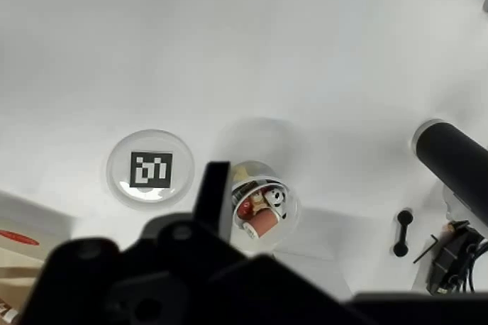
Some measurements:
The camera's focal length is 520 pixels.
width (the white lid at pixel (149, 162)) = 0.117 m
